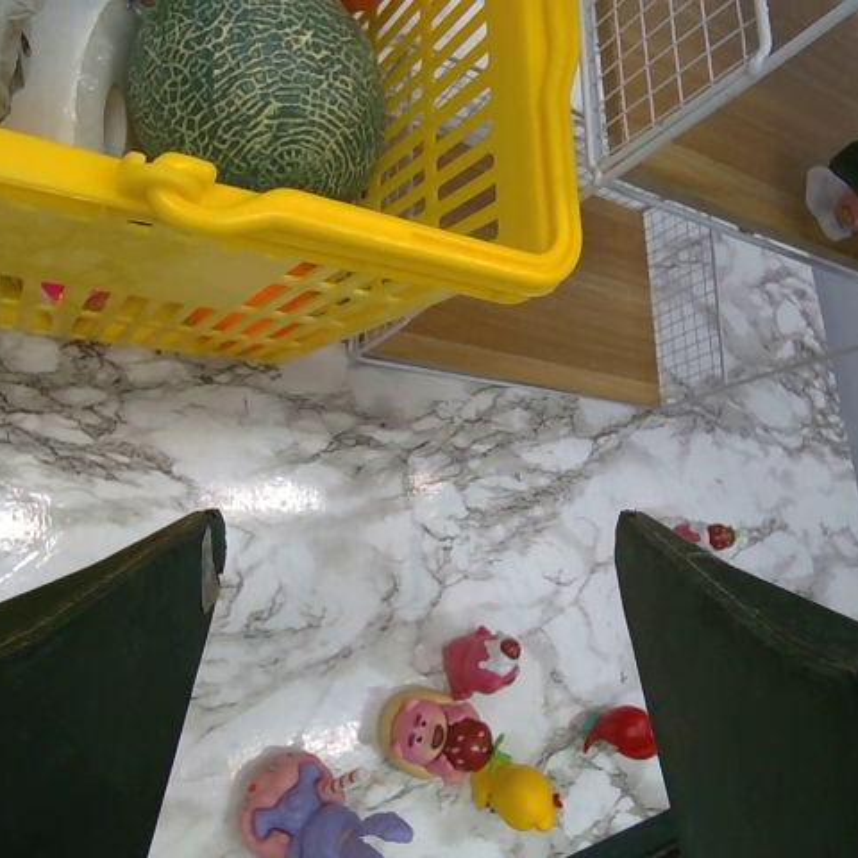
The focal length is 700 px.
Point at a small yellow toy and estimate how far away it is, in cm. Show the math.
Position in the image: (515, 790)
Edge pixels: (502, 820), (531, 766)
Apparent size = sqrt((531 - 502)**2 + (820 - 766)**2) = 61 px
Real size ~ 3.7 cm
Distance = focal length * real size / apparent size = 700 * 3.7 / 61 = 42.5 cm
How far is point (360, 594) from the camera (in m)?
0.451
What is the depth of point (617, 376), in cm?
60.0
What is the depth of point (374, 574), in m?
0.459
